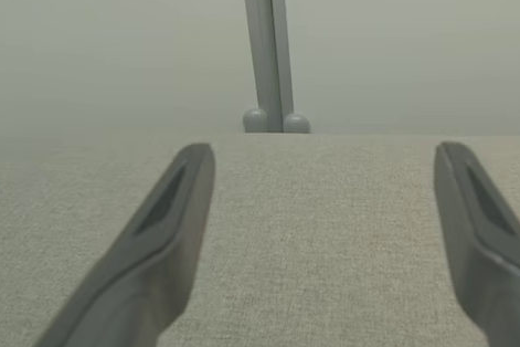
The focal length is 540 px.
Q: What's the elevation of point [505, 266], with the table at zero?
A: 167mm
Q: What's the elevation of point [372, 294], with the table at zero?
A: 0mm
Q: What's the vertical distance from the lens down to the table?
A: 223mm
